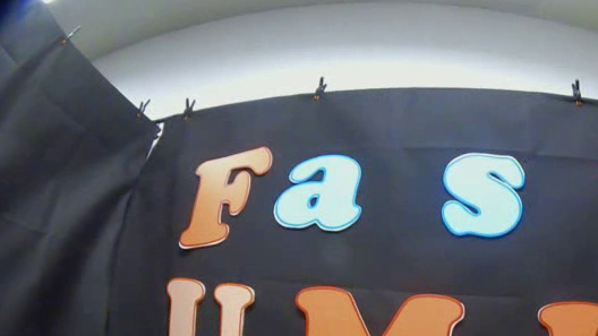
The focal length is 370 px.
Q1. Work out whether pixel <506, 300> or pixel <356, 37> is the more distant one.
A1. pixel <356, 37>

Q2. Camera distance of pixel <302, 22>?
A2. 5.4 feet

Q3. What's the distance to pixel <310, 15> from the camera position?
A3. 5.5 feet

Q4. Which is closer to the camera if you compare pixel <187, 328> and pixel <268, 19>?
A4. pixel <187, 328>

Q5. I want to know how far pixel <341, 199> is from the camera.
A5. 2.9 feet

Q6. How much is the distance from pixel <302, 22> to pixel <187, 328>?
A6. 4.9 feet

